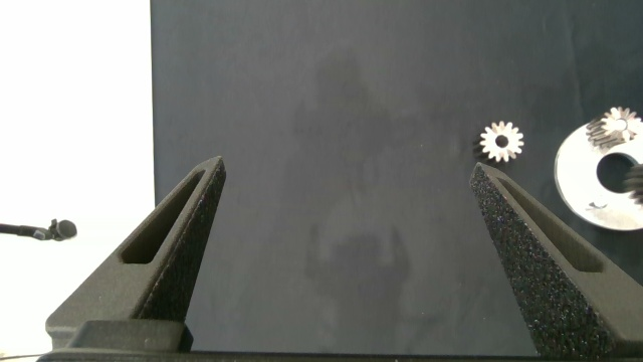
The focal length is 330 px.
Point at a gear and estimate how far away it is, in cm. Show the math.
Location: (500, 142)
Endpoints: (488, 153), (518, 127)
Span in the image = √((518 − 488)² + (153 − 127)²) = 40 px
Actual span ≈ 5.0 cm
Depth = focal length × actual span ÷ span in the image = 330 × 5.0 ÷ 40 = 41.2 cm
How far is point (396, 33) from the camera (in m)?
0.465
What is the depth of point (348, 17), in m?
0.477
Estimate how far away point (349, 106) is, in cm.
45.9
